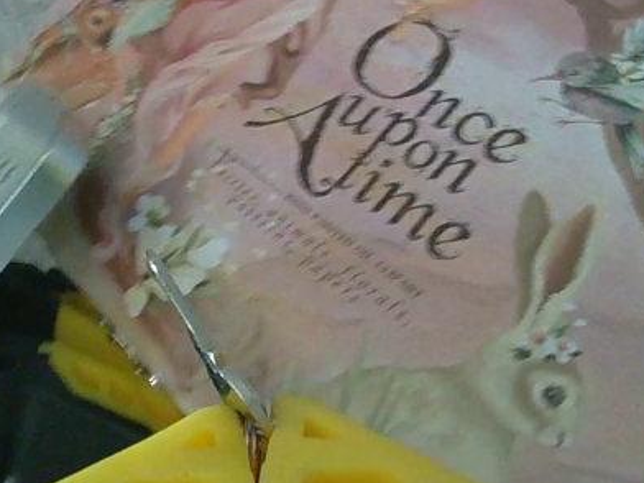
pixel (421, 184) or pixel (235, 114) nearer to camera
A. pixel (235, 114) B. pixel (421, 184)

B

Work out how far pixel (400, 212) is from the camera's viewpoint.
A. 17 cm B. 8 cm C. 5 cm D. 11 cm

A

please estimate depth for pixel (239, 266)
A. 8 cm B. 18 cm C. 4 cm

B

